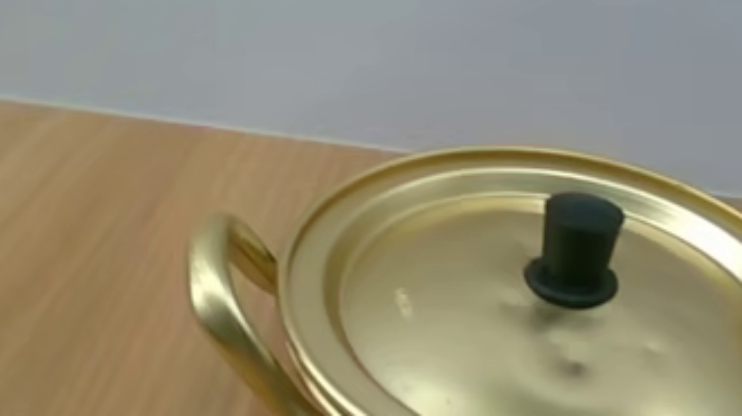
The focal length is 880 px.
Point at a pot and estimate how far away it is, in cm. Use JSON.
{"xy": [534, 333], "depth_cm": 23.4}
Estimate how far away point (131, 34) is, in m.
0.438
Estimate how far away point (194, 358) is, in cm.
31.9
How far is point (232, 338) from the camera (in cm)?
21.1
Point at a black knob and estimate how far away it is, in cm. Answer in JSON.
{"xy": [574, 277], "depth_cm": 24.4}
